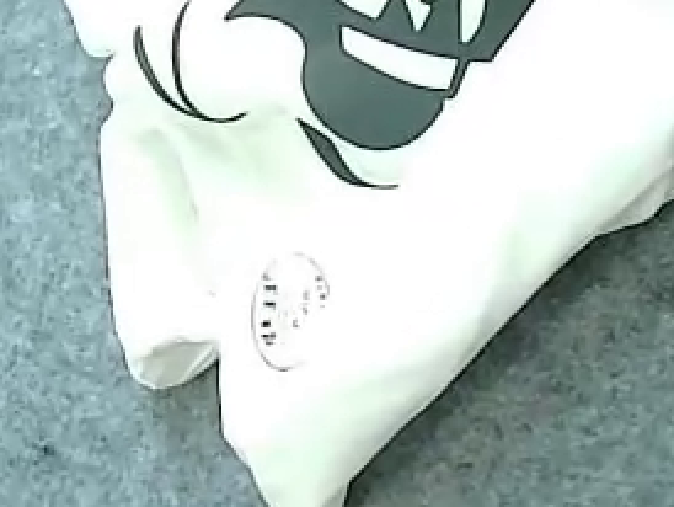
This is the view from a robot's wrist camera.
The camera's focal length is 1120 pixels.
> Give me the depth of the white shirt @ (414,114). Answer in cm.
24.3 cm.
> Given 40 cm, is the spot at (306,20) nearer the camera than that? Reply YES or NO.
YES.
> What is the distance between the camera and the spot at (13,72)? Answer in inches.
12.1 in.
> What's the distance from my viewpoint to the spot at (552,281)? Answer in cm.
25.1 cm.
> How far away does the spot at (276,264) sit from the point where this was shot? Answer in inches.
9.9 in.
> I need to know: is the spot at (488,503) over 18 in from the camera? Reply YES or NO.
NO.
